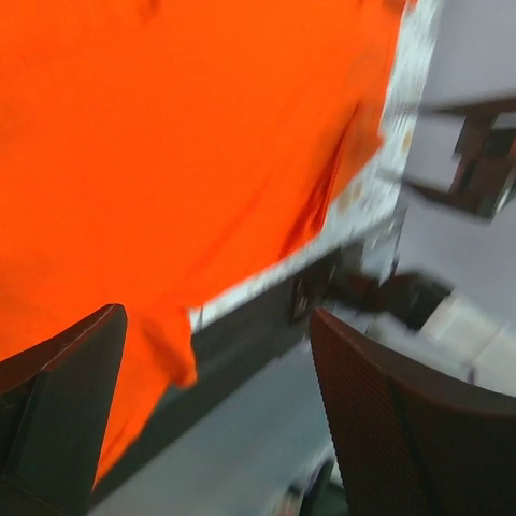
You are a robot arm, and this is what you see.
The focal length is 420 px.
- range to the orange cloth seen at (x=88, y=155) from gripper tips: 14 cm
